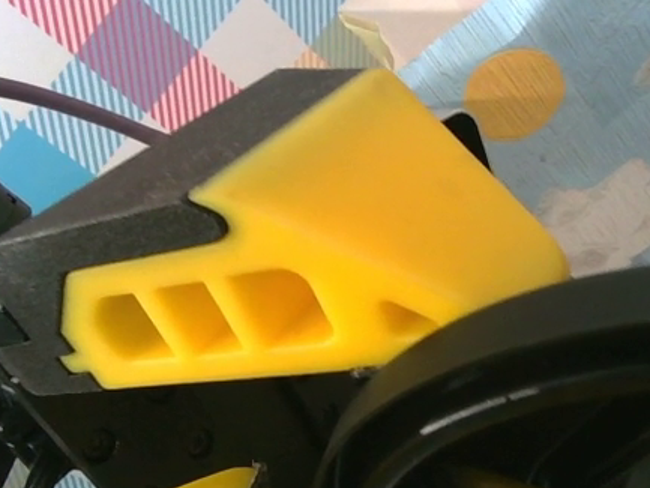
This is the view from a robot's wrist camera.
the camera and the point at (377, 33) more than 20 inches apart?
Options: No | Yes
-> No
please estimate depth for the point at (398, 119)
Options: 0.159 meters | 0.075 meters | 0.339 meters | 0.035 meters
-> 0.075 meters
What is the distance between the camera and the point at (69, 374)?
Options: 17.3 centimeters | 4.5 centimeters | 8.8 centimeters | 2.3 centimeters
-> 8.8 centimeters
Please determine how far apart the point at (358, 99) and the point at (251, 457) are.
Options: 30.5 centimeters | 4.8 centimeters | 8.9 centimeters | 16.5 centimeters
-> 8.9 centimeters
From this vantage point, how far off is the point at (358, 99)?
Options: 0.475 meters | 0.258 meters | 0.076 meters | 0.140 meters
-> 0.076 meters
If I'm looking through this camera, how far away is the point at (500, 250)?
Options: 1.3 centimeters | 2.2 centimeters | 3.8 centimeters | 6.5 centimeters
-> 6.5 centimeters
